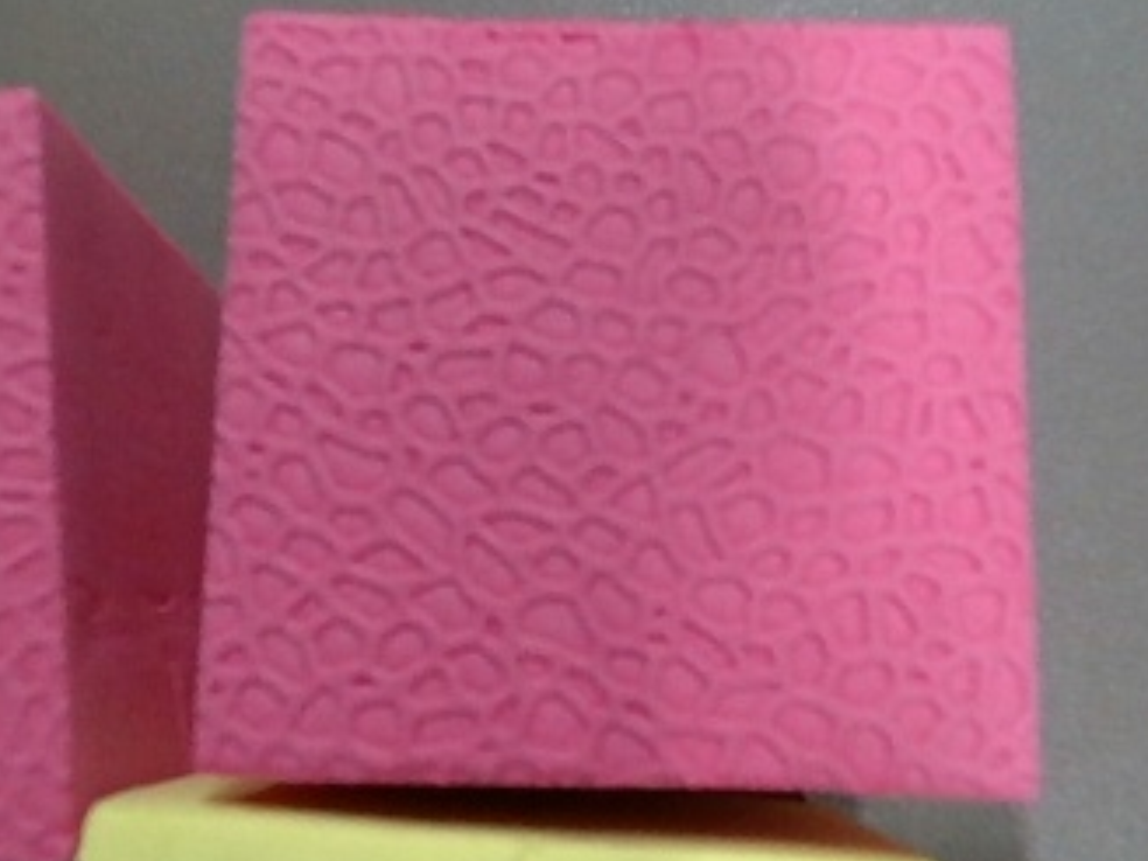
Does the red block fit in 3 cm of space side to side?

No

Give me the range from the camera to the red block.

10.0 cm

